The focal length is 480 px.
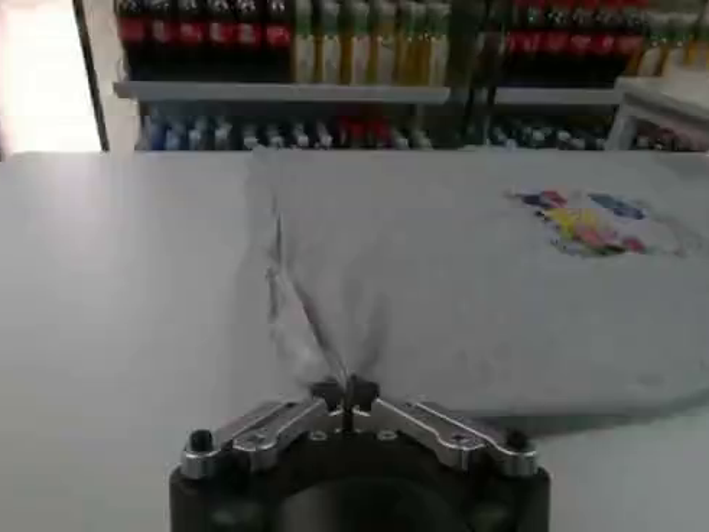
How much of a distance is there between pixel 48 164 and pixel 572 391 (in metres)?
0.547

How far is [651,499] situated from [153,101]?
1.551 m

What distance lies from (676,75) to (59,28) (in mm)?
1871

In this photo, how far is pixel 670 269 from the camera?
1.294 feet

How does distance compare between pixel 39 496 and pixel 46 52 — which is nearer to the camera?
pixel 39 496

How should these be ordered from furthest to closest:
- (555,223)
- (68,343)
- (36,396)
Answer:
(555,223)
(68,343)
(36,396)

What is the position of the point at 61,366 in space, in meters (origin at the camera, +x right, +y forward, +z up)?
(-0.163, 0.251, -0.056)

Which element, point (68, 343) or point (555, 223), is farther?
point (555, 223)

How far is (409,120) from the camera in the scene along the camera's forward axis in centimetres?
156.4

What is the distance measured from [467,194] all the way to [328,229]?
0.168m

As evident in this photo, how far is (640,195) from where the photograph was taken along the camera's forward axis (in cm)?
53.5

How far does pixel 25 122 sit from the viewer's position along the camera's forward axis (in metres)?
1.713

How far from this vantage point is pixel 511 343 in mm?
291

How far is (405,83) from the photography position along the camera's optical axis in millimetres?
1327

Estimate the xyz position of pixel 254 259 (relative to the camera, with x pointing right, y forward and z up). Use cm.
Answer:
(-7.8, 36.4, 0.5)

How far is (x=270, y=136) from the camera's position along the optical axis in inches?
52.83

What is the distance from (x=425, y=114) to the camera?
152.0 centimetres

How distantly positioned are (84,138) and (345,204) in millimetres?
1743

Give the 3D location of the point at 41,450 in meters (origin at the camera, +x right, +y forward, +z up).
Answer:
(-0.144, 0.205, -0.085)

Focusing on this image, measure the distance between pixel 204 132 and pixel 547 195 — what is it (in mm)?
1040

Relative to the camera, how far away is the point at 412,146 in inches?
56.55

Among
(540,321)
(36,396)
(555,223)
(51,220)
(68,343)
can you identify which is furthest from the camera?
(555,223)

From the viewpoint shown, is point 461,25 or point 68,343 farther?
point 461,25
